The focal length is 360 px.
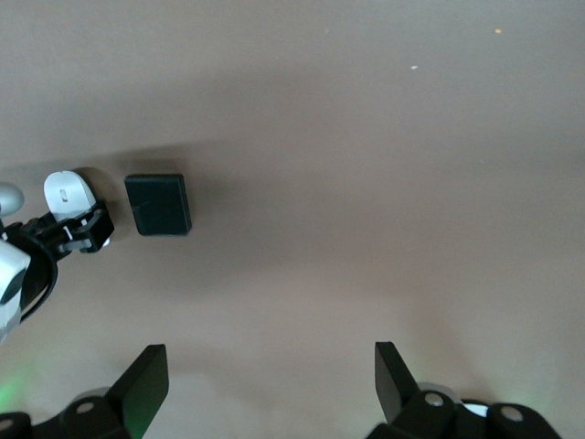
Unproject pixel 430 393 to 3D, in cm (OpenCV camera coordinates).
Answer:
(4.1, 5.2, 10.6)

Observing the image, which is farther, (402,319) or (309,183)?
(402,319)

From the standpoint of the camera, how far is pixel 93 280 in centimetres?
54.0

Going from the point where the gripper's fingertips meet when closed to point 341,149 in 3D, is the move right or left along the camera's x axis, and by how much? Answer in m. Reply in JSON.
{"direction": "right", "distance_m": 0.066}

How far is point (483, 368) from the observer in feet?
1.846

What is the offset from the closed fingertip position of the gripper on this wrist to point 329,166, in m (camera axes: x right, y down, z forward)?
(0.053, -0.125, 0.264)

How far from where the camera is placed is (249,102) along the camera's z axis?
0.400 meters

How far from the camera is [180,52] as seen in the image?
0.381 m

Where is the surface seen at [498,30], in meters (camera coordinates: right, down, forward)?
(0.204, -0.190, 0.349)

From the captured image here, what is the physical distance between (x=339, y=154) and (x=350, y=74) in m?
0.089

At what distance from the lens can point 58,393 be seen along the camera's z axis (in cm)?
68.0

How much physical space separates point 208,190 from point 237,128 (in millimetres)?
91

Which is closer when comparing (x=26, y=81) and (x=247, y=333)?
(x=26, y=81)

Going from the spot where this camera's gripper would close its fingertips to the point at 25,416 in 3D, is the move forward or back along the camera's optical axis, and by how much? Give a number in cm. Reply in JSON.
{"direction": "back", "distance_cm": 6.3}

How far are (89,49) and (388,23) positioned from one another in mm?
322

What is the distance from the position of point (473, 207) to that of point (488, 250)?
70 mm

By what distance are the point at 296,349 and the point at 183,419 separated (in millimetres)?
306

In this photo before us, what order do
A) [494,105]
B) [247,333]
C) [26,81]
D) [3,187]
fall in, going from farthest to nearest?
1. [247,333]
2. [3,187]
3. [26,81]
4. [494,105]

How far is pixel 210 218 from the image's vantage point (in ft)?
1.553

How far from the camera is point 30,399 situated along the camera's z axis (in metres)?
0.695

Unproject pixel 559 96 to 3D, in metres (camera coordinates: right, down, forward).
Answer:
(0.282, -0.132, 0.373)

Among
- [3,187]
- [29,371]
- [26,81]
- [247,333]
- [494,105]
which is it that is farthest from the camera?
[29,371]

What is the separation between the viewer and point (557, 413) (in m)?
0.600

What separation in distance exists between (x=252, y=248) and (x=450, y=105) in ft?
0.985

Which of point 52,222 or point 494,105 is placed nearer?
point 494,105

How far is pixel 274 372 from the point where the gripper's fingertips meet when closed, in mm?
485

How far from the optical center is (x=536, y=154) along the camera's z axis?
402mm
